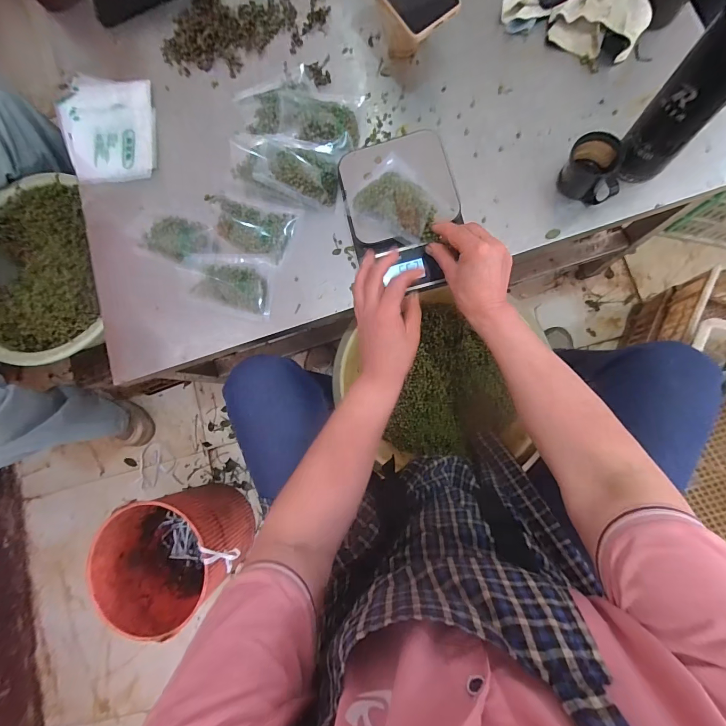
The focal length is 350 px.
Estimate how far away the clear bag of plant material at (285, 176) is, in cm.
53.7
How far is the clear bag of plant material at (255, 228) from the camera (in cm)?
54.5
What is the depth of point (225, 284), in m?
0.514
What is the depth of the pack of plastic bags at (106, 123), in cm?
60.7
